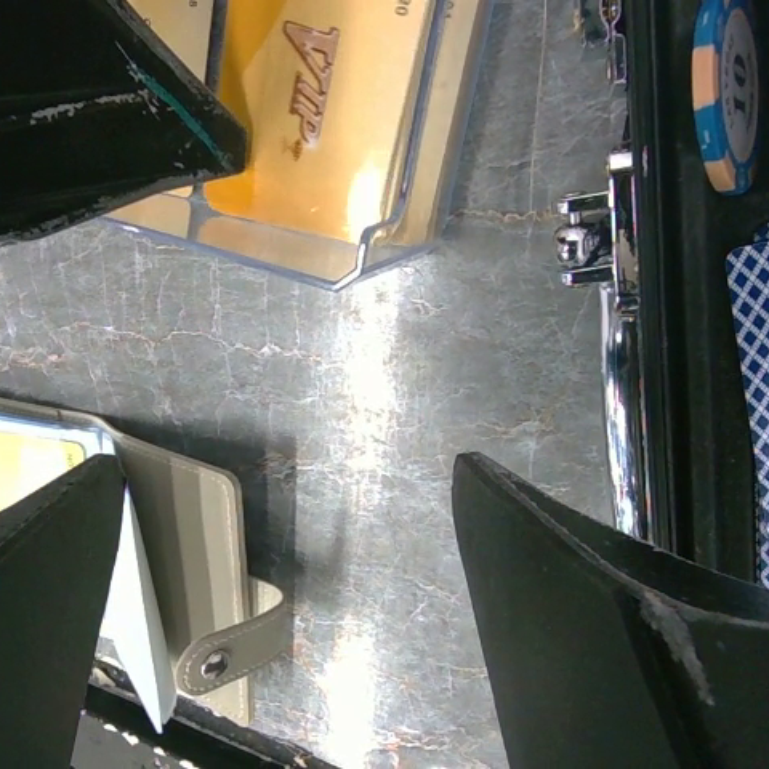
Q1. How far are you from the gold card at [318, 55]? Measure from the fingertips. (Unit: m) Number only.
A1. 0.105

